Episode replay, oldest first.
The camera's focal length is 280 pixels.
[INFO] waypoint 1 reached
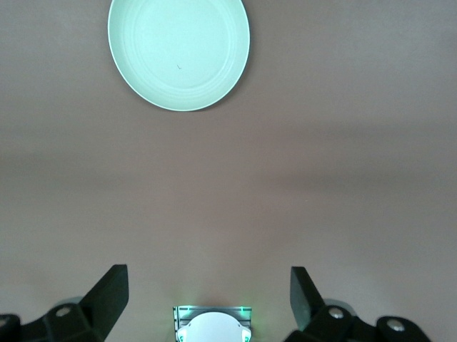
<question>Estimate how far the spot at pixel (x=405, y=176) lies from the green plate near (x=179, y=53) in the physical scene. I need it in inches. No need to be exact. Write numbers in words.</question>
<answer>Twenty inches.</answer>
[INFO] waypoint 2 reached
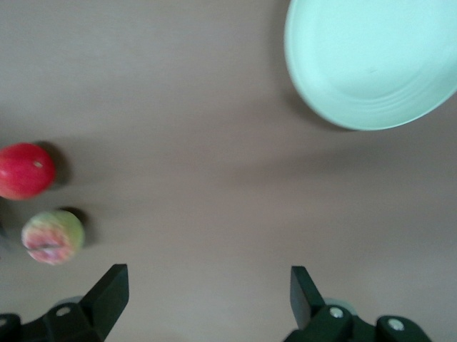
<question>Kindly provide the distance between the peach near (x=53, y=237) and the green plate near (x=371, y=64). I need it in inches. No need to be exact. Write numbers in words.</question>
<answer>Nineteen inches.</answer>
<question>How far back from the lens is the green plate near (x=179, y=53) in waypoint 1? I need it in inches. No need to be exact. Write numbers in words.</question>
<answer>Eighteen inches.</answer>
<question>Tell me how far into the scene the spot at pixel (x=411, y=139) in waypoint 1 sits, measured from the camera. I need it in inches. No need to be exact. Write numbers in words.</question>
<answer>Twenty-one inches.</answer>
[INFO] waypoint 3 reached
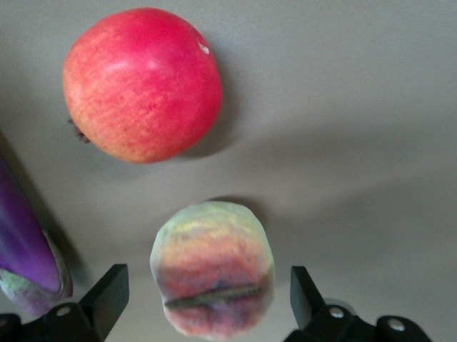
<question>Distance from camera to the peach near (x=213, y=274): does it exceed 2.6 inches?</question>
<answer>Yes.</answer>
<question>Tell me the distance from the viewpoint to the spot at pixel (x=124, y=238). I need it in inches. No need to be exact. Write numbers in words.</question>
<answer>Eight inches.</answer>
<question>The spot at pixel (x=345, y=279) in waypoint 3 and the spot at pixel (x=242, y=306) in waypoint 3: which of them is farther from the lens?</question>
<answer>The spot at pixel (x=345, y=279) in waypoint 3.</answer>
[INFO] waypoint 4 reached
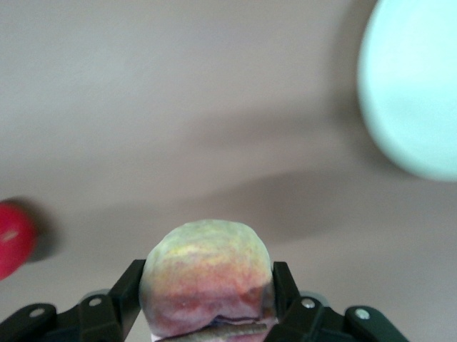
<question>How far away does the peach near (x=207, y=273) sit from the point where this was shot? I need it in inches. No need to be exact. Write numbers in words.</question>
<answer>Five inches.</answer>
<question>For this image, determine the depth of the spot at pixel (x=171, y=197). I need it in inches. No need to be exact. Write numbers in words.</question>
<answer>Twelve inches.</answer>
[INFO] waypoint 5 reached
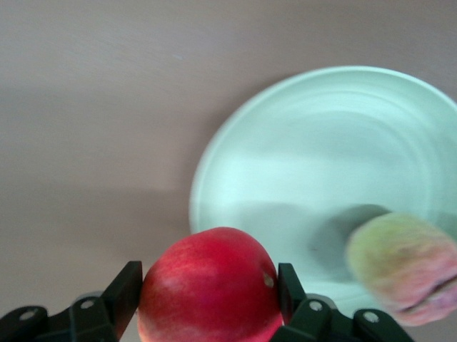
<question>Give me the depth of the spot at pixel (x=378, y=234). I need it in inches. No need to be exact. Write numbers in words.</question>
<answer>Eight inches.</answer>
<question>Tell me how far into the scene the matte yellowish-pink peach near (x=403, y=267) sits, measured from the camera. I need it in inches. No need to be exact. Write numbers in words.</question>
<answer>Seven inches.</answer>
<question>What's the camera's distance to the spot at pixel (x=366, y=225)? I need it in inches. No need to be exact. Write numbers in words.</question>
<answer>Nine inches.</answer>
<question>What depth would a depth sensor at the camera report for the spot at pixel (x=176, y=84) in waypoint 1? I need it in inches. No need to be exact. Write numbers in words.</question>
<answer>Nineteen inches.</answer>
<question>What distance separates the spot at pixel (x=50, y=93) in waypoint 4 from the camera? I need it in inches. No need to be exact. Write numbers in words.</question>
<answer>Ten inches.</answer>
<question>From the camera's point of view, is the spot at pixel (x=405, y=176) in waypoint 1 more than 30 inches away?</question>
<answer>No.</answer>
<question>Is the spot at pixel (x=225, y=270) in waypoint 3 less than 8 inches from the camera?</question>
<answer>Yes.</answer>
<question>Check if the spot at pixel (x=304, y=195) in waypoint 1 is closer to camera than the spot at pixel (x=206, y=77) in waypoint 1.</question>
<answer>No.</answer>
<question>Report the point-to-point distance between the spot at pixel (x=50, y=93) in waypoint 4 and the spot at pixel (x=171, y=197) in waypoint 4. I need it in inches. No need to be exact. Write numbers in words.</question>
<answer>Six inches.</answer>
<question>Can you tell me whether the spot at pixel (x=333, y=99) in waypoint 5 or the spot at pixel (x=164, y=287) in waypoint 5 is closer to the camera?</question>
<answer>The spot at pixel (x=164, y=287) in waypoint 5.</answer>
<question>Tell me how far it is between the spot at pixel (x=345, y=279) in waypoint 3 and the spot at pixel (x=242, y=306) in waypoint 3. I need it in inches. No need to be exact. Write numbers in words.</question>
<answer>Four inches.</answer>
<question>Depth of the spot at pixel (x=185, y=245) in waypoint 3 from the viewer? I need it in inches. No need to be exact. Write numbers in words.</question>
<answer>Five inches.</answer>
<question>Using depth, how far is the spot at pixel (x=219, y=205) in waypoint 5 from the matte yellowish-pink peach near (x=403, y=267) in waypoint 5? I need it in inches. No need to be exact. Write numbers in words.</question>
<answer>Five inches.</answer>
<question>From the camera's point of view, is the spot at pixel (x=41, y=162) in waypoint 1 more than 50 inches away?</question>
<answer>No.</answer>
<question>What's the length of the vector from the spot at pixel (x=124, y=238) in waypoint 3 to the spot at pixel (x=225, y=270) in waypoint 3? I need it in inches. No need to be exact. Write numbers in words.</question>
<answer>Four inches.</answer>
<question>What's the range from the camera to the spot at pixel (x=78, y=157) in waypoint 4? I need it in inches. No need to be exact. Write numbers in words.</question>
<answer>Eleven inches.</answer>
